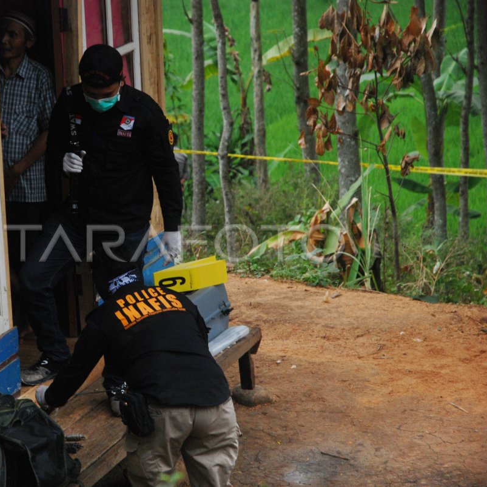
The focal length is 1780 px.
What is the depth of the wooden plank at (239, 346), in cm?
1150.8
